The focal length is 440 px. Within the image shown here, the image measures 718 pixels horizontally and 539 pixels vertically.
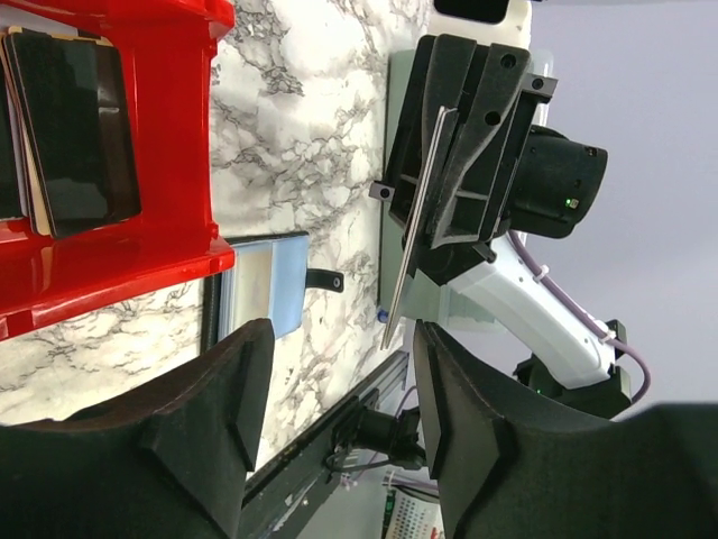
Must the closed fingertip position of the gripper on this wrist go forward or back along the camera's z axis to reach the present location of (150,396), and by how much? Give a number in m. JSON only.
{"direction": "back", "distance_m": 0.067}

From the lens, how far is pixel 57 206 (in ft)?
0.660

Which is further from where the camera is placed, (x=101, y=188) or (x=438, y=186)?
(x=101, y=188)

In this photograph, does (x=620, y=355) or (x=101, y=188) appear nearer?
(x=101, y=188)

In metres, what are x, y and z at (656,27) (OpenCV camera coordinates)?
(0.528, -0.444, 0.782)

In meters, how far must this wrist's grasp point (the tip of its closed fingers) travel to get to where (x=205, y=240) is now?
0.126

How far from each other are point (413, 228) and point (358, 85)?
0.404 metres

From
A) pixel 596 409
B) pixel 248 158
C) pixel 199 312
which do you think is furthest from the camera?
pixel 596 409

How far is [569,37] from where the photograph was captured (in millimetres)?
833

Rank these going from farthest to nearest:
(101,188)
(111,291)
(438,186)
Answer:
(101,188) → (438,186) → (111,291)

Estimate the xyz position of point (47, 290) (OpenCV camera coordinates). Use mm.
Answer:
(-103, 5, 142)

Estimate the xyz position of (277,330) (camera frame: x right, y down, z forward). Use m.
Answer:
(-0.082, 0.054, 0.424)

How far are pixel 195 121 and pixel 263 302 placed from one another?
0.180 meters

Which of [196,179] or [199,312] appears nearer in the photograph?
[196,179]

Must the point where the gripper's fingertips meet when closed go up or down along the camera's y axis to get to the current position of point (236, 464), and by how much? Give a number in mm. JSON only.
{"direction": "down", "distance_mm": 27}

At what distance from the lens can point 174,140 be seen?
0.790 ft

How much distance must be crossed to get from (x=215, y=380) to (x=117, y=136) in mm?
189

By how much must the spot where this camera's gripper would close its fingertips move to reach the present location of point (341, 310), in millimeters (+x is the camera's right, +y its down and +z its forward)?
(-22, 29, 449)

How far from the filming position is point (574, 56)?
83.3cm

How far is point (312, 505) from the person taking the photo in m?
0.610

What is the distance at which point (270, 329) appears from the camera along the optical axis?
0.145 m

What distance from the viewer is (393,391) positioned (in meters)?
0.951

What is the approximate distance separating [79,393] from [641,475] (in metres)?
0.279

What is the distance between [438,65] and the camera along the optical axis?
226mm

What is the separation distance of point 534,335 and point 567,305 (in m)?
0.040

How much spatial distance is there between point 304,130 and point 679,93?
737mm

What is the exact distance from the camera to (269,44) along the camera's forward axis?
13.86 inches
